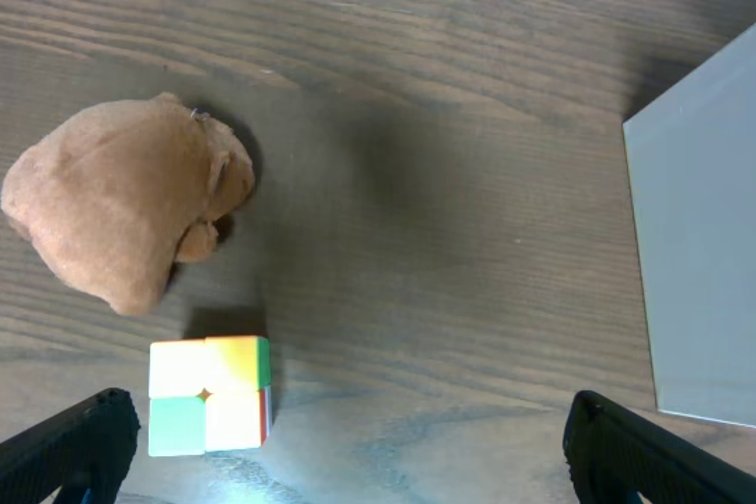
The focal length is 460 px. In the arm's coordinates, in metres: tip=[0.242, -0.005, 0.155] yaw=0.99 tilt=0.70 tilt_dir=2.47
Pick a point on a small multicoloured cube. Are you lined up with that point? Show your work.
Small multicoloured cube: pixel (211, 376)
Going straight down, the gripper lands at: (320, 384)
Offset right in the picture ≈ -0.050 m
Offset up in the picture ≈ 0.005 m
Picture right, in the arm's axes = (cos(yaw), sin(yaw)) = (cos(0.99), sin(0.99)) = (0.549, 0.836)
Picture up, in the arm's axes = (-sin(yaw), cos(yaw)) = (-0.836, 0.549)
Move = offset right × picture right + offset up × picture up = -0.050 × (0.549, 0.836) + 0.005 × (-0.836, 0.549) = (-0.032, -0.039) m
New position = tip + move = (0.242, -0.005) + (-0.032, -0.039) = (0.210, -0.044) m
Length of the move = √((-0.032)² + (-0.039)²) = 0.050 m
Lined up (within 0.02 m)? 0.050 ≥ 0.02, so no
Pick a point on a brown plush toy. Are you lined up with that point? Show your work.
Brown plush toy: pixel (121, 188)
Going straight down, the gripper lands at: (320, 384)
Offset right in the picture ≈ -0.087 m
Offset up in the picture ≈ 0.081 m
Picture right, in the arm's axes = (cos(yaw), sin(yaw)) = (cos(0.99), sin(0.99)) = (0.549, 0.836)
Picture up, in the arm's axes = (-sin(yaw), cos(yaw)) = (-0.836, 0.549)
Move = offset right × picture right + offset up × picture up = -0.087 × (0.549, 0.836) + 0.081 × (-0.836, 0.549) = (-0.115, -0.028) m
New position = tip + move = (0.242, -0.005) + (-0.115, -0.028) = (0.127, -0.033) m
Length of the move = √((-0.115)² + (-0.028)²) = 0.118 m
Lined up (within 0.02 m)? 0.118 ≥ 0.02, so no
